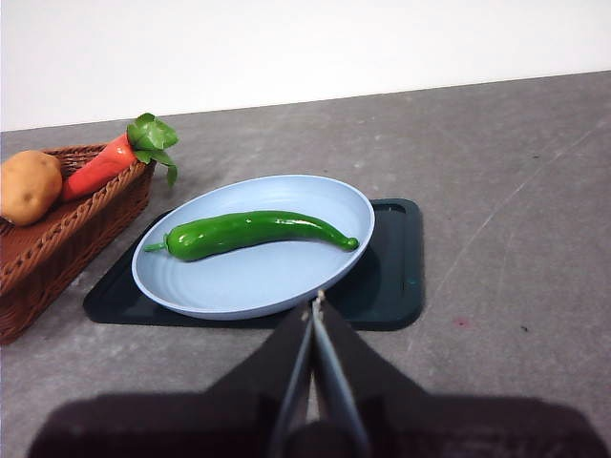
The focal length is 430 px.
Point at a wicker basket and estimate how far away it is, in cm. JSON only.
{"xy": [45, 253], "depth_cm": 32.3}
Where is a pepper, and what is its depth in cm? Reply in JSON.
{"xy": [198, 239], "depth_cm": 35.9}
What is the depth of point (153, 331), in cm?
31.9
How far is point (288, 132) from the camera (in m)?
0.633
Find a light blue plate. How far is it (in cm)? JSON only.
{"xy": [260, 281], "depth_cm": 33.8}
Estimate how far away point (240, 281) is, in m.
0.342
